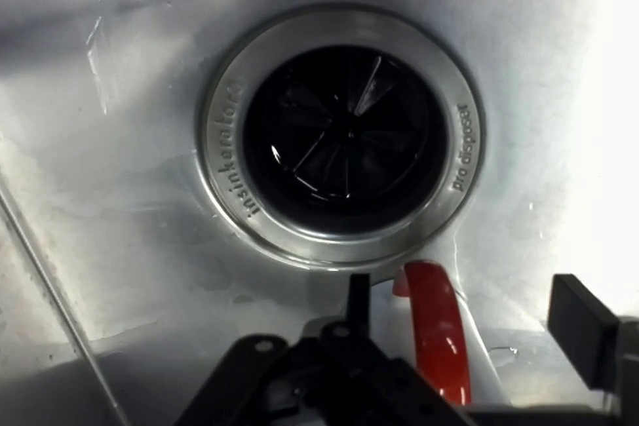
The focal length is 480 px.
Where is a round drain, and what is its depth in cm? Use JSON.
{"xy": [341, 135], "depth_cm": 21.9}
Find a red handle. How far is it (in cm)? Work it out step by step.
Location: (422, 282)
Opposite edges: (414, 340), (462, 325)
Size in the image = √((462 − 414)² + (340 − 325)²) = 50 px
Actual size ≈ 1.6 cm
Distance = focal length × actual size ÷ size in the image = 480 × 1.6 ÷ 50 = 15.4 cm
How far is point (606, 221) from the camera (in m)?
0.227
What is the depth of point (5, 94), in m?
0.176
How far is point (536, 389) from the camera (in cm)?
30.0
